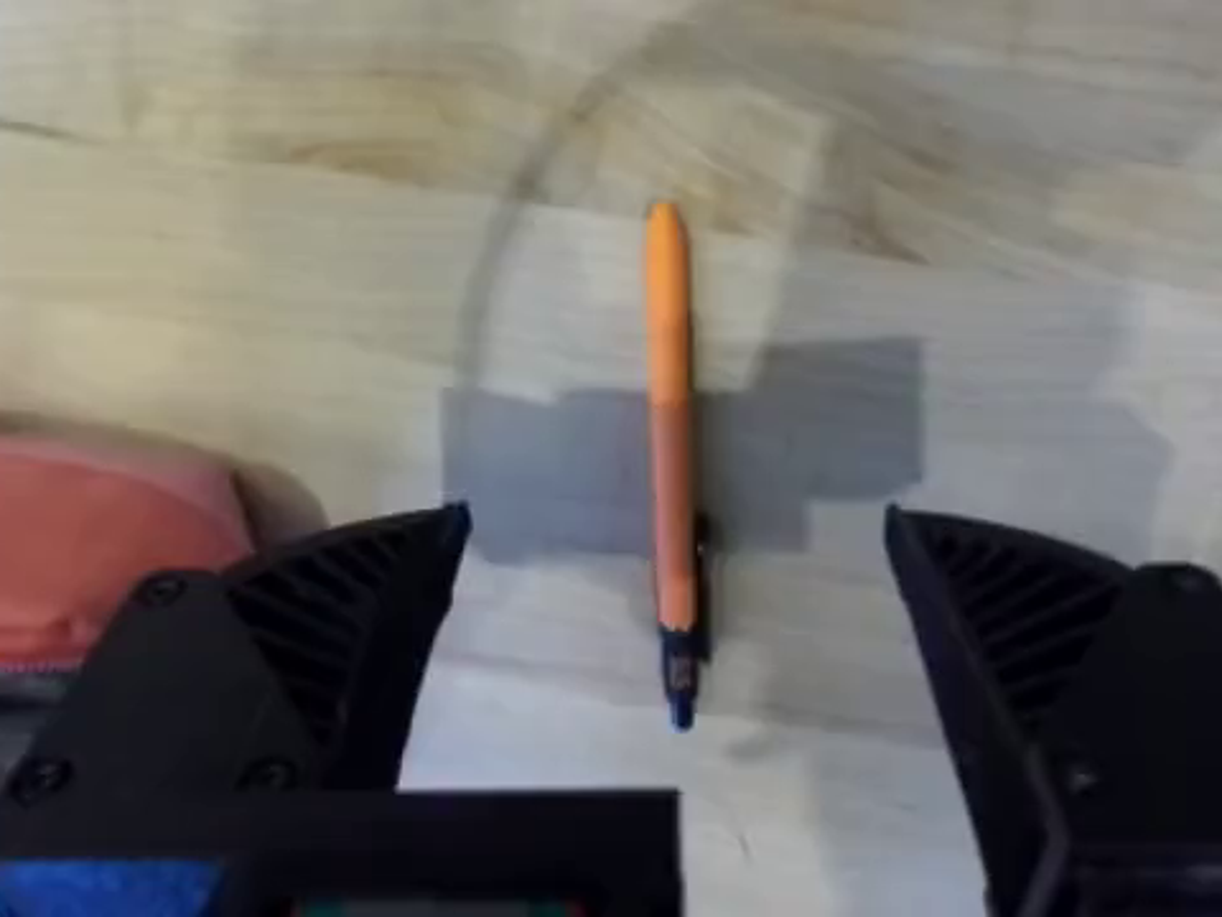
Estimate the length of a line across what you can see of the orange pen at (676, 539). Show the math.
Actual span ≈ 14.7 cm
Edge pixels: (662, 202), (684, 729)
Apparent span = √((684 - 662)² + (729 - 202)²) = 527 px
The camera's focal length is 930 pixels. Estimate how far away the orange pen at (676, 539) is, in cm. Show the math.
Distance from the camera = focal length · actual span / apparent span = 930 · 14.7 / 527 = 25.9 cm
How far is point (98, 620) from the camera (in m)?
0.204
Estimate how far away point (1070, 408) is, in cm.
24.1
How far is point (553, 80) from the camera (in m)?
0.228
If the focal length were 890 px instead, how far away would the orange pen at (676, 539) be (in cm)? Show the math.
Distance from the camera = focal length · actual span / apparent span = 890 · 14.7 / 527 = 24.8 cm
